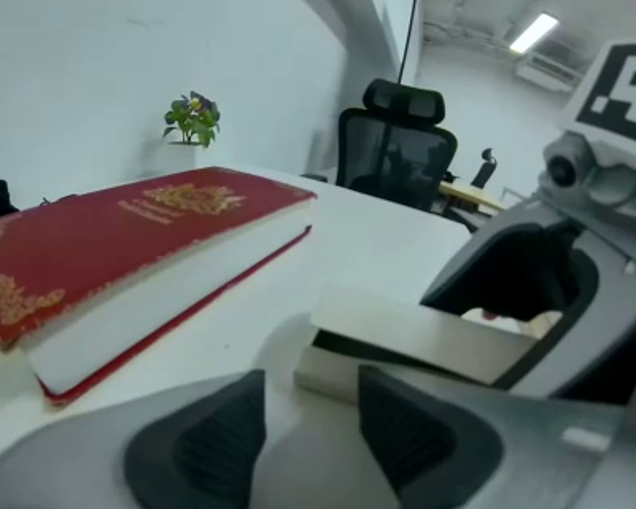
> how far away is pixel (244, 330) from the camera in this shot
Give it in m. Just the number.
0.139
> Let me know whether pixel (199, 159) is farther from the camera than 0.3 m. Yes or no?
Yes
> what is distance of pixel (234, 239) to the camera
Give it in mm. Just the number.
158
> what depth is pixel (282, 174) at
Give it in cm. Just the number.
54.6
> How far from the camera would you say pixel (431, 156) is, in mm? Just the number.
919
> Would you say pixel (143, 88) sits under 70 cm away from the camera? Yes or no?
Yes
